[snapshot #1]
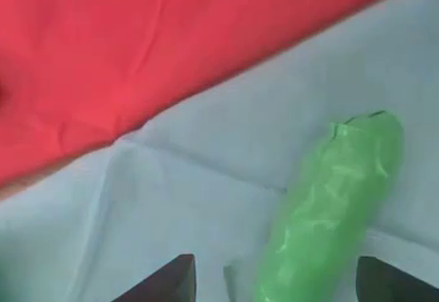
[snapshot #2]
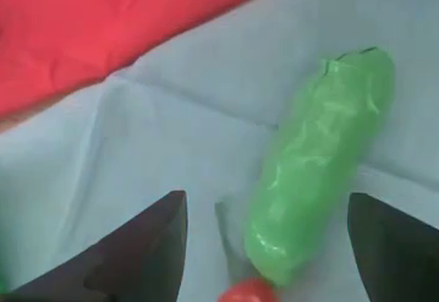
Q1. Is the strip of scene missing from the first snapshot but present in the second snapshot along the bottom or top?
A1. Bottom.

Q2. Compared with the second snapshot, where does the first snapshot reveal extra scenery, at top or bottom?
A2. Top.

